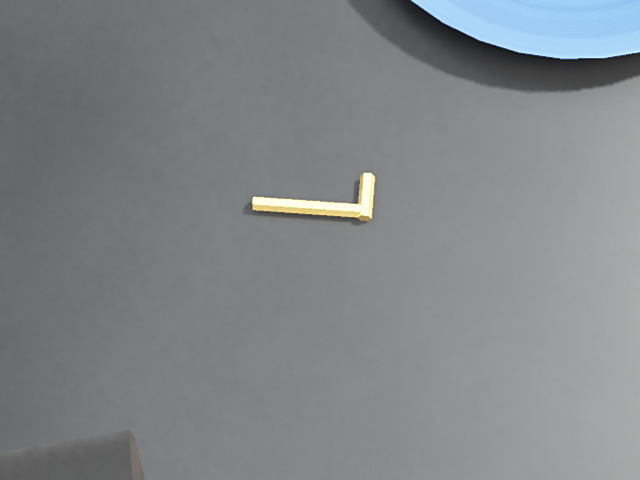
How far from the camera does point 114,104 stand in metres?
0.855

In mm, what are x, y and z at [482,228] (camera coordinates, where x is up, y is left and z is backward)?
(5, -71, -828)

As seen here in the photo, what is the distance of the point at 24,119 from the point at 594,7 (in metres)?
0.263

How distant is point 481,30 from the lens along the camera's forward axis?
0.848 m

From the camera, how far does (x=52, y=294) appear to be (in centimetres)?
81.7

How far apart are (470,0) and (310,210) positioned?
0.125 meters

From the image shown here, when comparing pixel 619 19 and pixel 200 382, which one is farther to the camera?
pixel 619 19

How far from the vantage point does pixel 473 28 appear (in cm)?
84.9

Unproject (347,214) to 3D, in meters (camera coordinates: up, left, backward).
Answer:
(0.011, -0.012, -0.827)

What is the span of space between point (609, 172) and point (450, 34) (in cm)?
9.9

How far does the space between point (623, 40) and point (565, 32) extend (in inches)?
1.03

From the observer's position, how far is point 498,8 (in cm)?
86.0

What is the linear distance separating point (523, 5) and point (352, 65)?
8.3 cm

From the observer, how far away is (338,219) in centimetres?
83.1

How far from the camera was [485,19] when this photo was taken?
85.4 centimetres

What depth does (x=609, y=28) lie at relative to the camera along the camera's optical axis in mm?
853

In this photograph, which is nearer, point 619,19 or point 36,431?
point 36,431

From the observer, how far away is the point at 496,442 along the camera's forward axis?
787 mm

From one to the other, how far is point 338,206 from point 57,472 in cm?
40.8

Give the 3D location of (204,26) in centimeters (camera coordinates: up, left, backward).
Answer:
(9.8, 5.3, -87.2)
